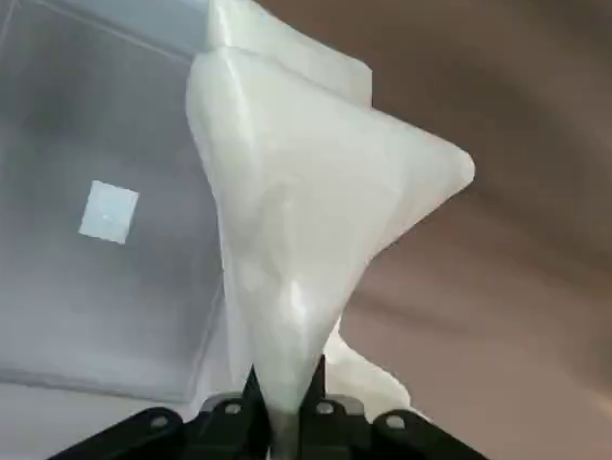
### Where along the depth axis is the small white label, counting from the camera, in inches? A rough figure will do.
about 14 in

